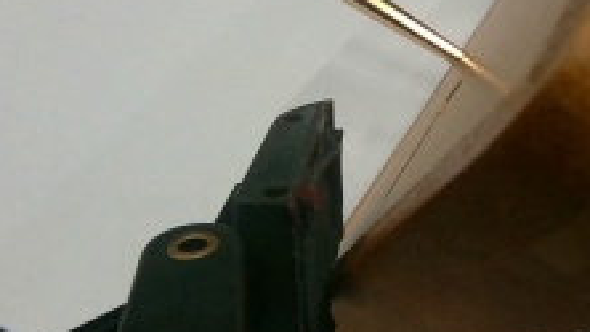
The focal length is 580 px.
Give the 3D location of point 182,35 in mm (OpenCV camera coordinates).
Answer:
(-43, -51, 230)

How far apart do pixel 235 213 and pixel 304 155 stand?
14 millimetres

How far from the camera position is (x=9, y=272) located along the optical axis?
18.2 cm

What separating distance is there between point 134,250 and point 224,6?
0.352 feet

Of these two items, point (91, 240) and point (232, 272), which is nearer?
point (232, 272)

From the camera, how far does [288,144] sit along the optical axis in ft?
0.289

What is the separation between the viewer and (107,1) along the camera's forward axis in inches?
9.98

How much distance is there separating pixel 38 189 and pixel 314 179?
0.142 metres

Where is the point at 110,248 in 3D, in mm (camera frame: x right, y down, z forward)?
(-52, 23, 178)

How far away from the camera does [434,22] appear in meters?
0.203

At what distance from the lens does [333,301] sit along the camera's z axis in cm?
8.8

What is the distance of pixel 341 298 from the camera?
0.282 feet

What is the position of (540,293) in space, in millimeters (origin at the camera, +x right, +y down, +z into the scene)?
(25, 13, 56)

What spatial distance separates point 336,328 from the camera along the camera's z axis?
0.095 meters

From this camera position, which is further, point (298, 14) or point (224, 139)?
point (298, 14)

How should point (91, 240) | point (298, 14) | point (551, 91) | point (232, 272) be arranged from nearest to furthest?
point (551, 91) < point (232, 272) < point (91, 240) < point (298, 14)

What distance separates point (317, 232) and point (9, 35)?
216 millimetres

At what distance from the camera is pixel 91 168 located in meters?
0.199

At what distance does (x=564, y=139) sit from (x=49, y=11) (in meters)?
0.257

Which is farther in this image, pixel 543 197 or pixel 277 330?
pixel 277 330

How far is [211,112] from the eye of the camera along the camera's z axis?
202 mm

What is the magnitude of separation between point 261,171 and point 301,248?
0.041ft

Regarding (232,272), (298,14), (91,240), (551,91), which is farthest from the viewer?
(298,14)
